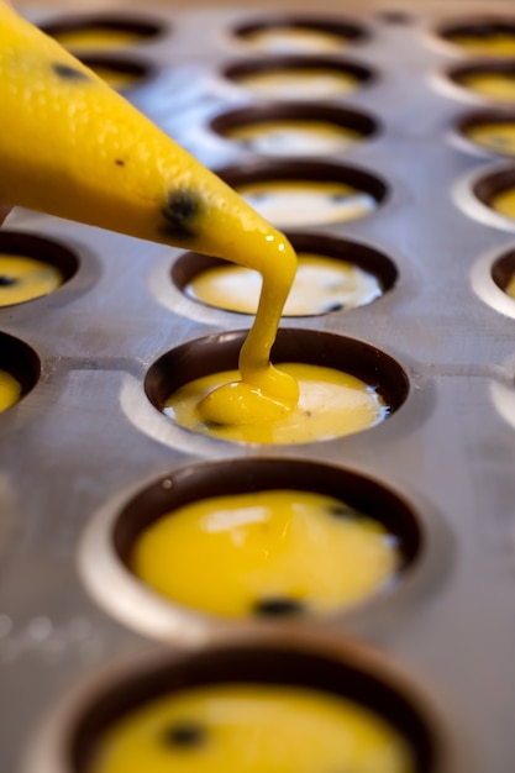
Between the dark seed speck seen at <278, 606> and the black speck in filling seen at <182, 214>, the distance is 43 millimeters.
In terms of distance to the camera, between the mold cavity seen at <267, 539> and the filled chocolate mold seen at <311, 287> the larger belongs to the filled chocolate mold.
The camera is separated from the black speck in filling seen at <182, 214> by 189 millimeters.
